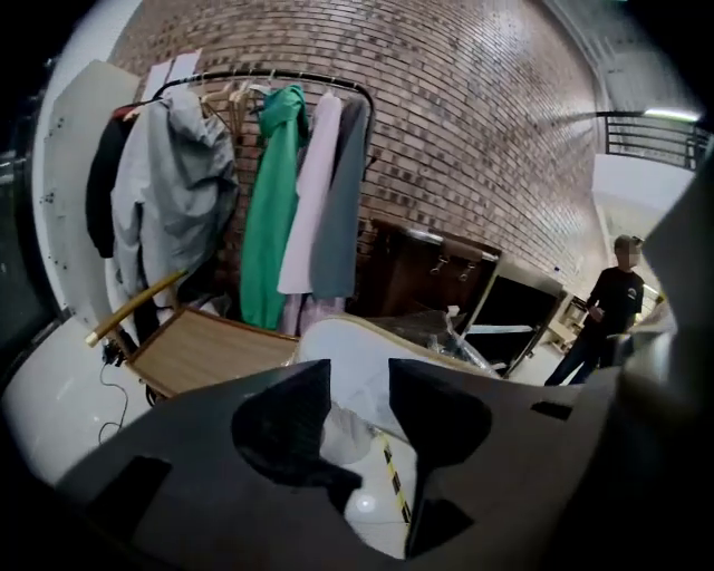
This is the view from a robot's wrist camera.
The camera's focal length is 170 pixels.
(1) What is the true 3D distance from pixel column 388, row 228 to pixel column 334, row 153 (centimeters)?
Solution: 26.3
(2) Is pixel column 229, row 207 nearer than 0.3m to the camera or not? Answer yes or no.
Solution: no
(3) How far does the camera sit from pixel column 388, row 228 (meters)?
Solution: 0.508
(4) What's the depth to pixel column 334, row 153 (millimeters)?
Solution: 354
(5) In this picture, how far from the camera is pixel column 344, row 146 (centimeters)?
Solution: 35.2
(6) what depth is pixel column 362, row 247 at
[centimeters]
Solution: 91.2
